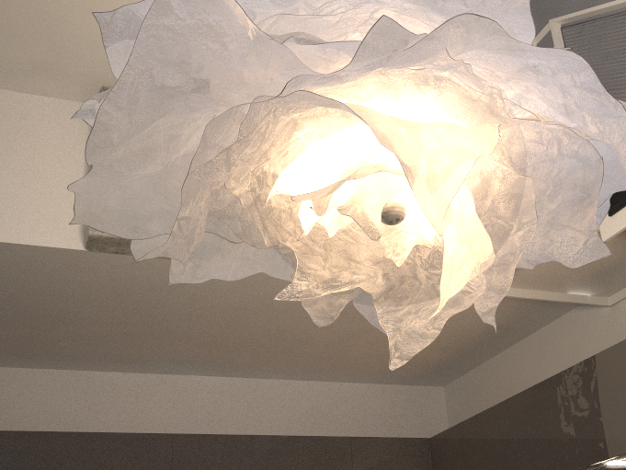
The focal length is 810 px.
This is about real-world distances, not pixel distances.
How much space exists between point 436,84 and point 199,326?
377cm

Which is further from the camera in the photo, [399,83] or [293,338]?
[293,338]

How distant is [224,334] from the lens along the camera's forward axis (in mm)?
5033

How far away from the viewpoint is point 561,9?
5.42 meters

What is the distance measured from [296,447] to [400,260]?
412 centimetres

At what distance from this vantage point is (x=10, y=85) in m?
4.10

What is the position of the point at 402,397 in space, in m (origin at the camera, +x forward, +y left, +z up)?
(6.23, -0.69, -1.25)

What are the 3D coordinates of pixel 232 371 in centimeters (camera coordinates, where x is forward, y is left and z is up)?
(572, 56, -95)

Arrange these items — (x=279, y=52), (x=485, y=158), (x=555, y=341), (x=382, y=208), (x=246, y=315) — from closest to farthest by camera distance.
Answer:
(x=279, y=52) < (x=382, y=208) < (x=485, y=158) < (x=246, y=315) < (x=555, y=341)

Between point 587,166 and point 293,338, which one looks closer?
point 587,166

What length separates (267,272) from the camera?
1855 mm

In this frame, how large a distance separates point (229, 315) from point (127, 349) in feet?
2.82

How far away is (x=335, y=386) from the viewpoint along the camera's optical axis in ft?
20.0

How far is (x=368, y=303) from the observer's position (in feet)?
6.11

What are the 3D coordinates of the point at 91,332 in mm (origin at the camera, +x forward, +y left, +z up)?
(4889, 1294, -572)

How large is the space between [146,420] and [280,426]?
36.7 inches

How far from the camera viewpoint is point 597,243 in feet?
4.91

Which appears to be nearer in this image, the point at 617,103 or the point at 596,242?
the point at 617,103

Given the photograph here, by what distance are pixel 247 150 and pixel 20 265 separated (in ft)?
9.87

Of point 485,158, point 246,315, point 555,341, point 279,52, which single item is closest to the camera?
point 279,52

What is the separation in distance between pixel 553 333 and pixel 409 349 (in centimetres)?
390

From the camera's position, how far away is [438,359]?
5.72 meters

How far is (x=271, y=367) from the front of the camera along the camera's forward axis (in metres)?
5.69
